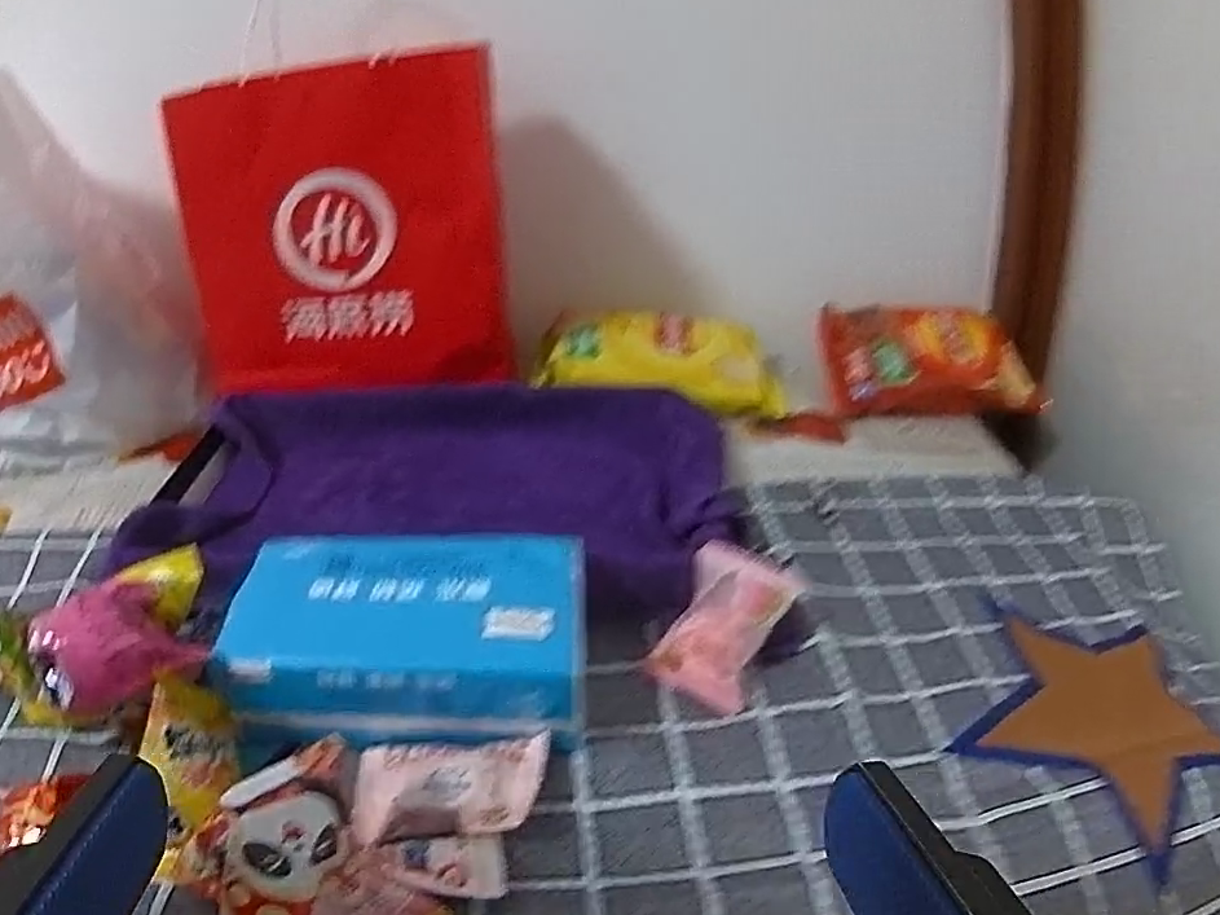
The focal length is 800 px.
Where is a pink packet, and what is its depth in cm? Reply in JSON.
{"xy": [722, 633], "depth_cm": 35.4}
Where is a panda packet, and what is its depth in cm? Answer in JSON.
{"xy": [305, 885], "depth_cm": 22.7}
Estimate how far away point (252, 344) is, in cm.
57.1
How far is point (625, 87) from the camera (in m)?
0.568
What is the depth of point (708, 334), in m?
0.607
